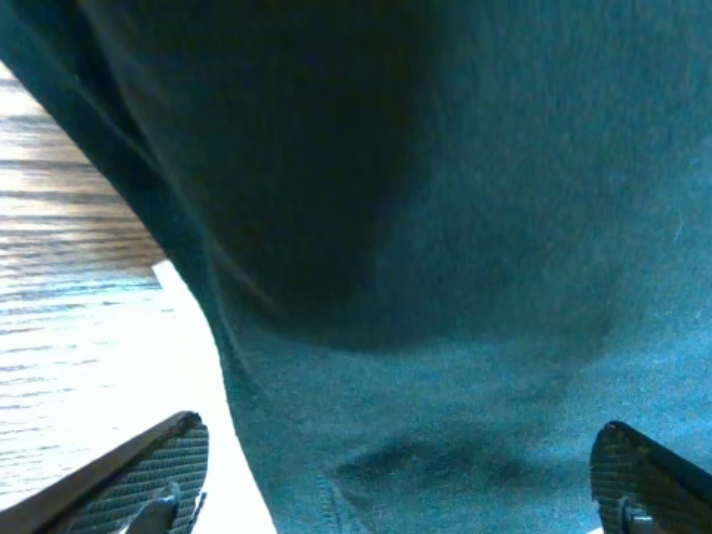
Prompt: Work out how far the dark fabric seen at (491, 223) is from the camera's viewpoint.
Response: 4.3 in

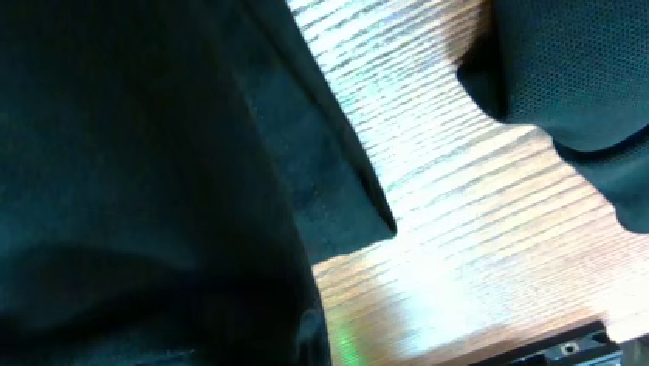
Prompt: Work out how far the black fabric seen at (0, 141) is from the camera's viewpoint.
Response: 4.4 in

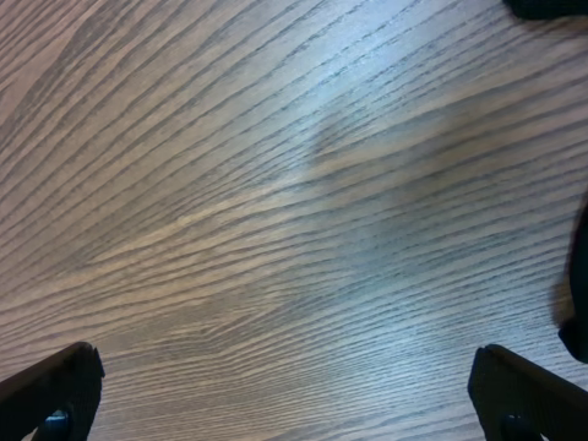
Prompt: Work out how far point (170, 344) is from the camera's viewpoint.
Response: 10.9 in

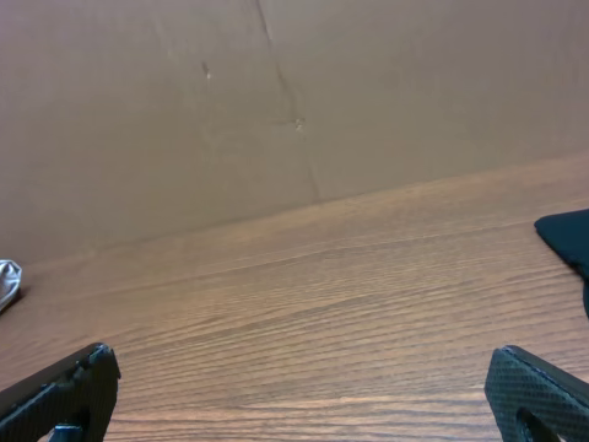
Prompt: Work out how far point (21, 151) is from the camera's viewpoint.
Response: 26.4 in

